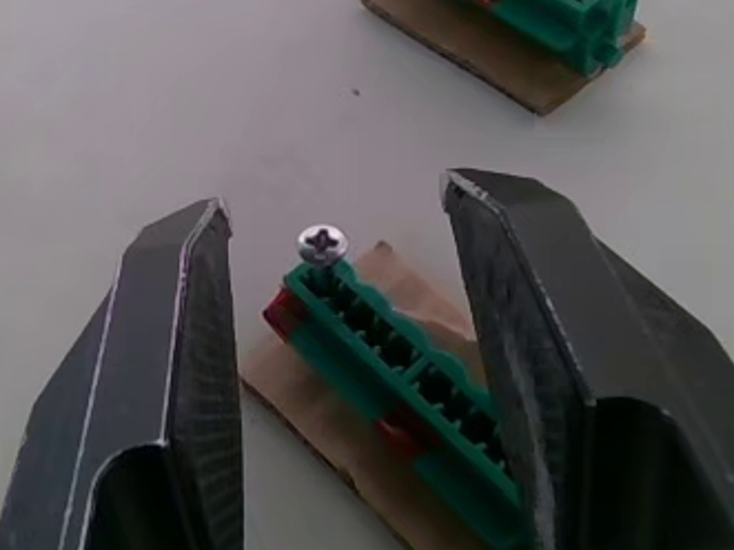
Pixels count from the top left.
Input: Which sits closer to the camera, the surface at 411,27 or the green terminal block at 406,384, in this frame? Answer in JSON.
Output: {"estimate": "green terminal block at 406,384"}
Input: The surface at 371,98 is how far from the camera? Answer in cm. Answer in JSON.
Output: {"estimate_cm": 16.6}
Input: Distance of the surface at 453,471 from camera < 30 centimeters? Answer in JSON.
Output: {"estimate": true}
